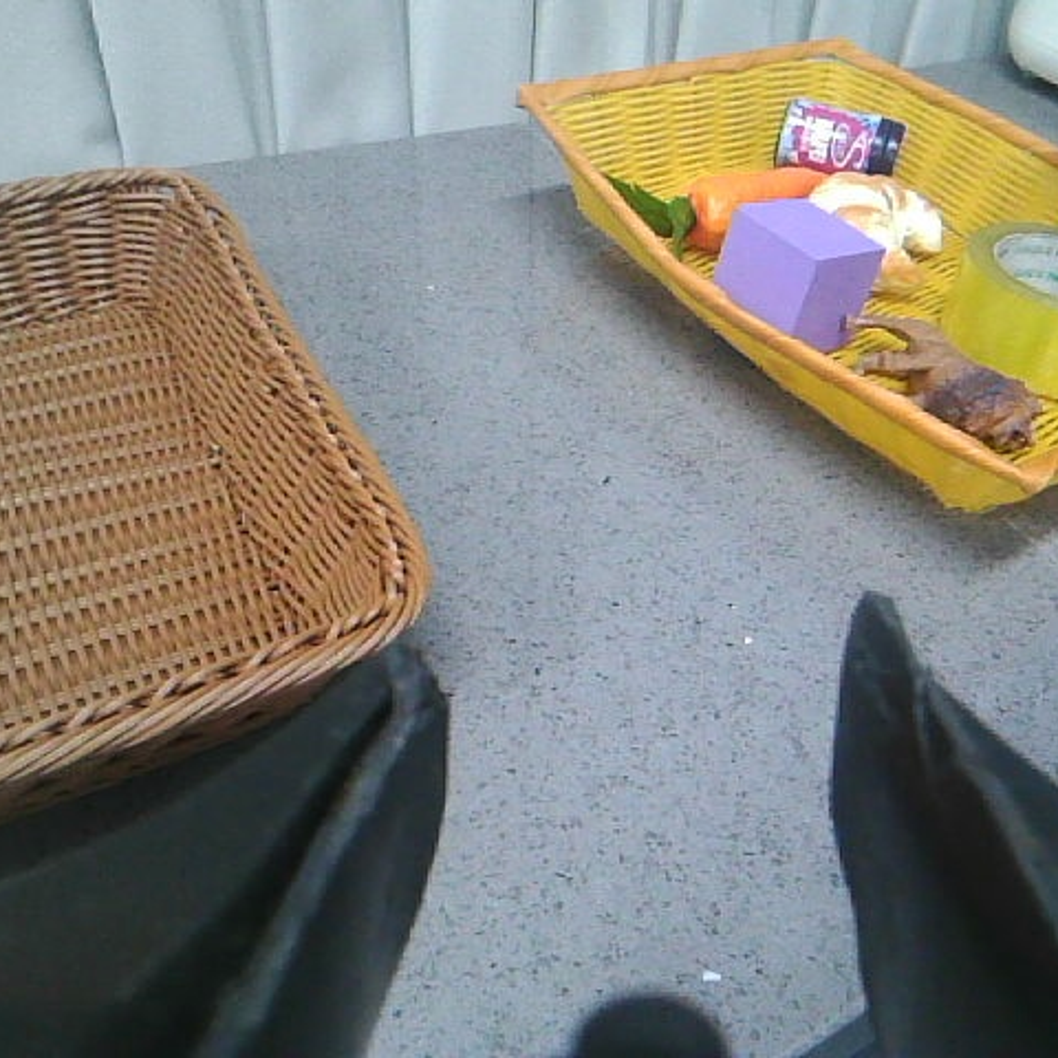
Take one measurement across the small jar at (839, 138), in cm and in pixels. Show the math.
Physical span ~ 7.5 cm
Edge pixels: (782, 130), (897, 147)
Span in the image = sqrt((897 - 782)**2 + (147 - 130)**2) = 116 px
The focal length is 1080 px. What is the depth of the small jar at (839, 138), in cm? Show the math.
Distance from the camera = focal length * physical span / span in the image = 1080 * 7.5 / 116 = 69.8 cm
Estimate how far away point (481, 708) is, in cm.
38.9
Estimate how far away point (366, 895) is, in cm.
9.0
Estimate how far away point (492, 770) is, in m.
0.370
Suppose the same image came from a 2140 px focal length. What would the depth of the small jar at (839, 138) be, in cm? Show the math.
Distance from the camera = focal length * physical span / span in the image = 2140 * 7.5 / 116 = 138.4 cm
